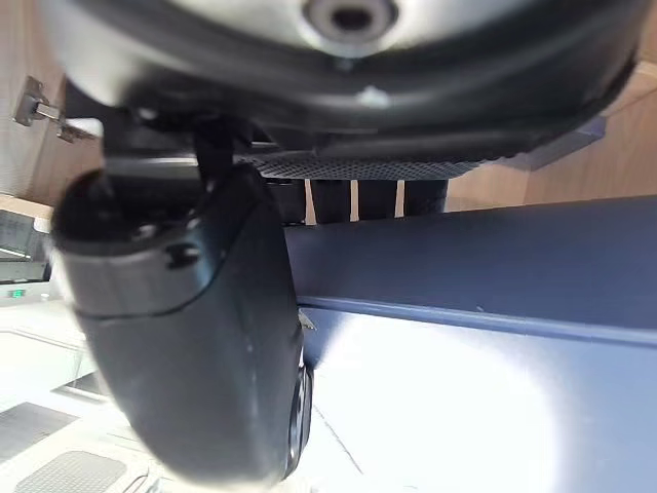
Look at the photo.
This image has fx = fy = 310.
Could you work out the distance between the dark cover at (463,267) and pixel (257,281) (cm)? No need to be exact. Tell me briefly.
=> ~5 cm
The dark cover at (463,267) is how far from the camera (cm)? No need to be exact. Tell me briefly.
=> It's roughly 8 cm from the lens.
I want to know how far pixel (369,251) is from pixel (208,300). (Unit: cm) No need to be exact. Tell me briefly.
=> Straight line: 6 cm.
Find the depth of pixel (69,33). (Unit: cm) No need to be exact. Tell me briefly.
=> The camera is 5 cm from pixel (69,33).
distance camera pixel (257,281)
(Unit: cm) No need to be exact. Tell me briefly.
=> Depth: 6 cm.
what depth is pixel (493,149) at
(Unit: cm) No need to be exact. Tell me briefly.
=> The depth is 6 cm.
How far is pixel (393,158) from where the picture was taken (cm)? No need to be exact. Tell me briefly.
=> Its depth is about 7 cm.
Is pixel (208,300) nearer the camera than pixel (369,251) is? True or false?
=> true
